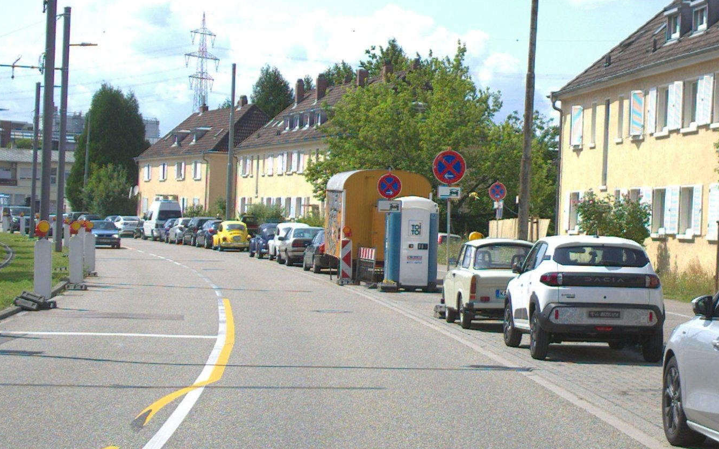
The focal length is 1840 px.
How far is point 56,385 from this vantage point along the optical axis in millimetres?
17121

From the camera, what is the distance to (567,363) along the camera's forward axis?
20623 mm

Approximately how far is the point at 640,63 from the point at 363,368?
131ft

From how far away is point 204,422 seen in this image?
47.4ft

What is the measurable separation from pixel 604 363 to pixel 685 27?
36.7 meters

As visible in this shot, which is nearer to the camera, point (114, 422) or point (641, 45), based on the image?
point (114, 422)

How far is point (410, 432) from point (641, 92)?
44.8m

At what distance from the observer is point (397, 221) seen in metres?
48.9

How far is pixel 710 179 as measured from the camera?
1946 inches

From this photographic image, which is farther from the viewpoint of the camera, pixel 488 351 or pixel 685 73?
pixel 685 73

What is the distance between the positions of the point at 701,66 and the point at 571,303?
30419 millimetres

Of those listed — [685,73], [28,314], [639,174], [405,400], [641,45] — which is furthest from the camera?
[641,45]

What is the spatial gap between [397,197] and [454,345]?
68.8 feet

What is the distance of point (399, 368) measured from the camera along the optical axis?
19.8m

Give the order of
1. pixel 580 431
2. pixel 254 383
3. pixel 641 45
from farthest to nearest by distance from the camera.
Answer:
pixel 641 45, pixel 254 383, pixel 580 431

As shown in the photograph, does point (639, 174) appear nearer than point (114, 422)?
No

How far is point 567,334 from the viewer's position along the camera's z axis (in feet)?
71.7

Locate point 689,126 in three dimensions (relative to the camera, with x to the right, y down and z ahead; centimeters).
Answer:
(926, -273, 5159)

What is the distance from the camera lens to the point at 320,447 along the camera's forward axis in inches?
498

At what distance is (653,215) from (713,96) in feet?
12.6

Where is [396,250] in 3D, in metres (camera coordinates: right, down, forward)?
(0.97, 0.69, 49.04)

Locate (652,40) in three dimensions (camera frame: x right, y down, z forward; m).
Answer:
(9.81, -6.14, 61.62)

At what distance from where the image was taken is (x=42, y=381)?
683 inches
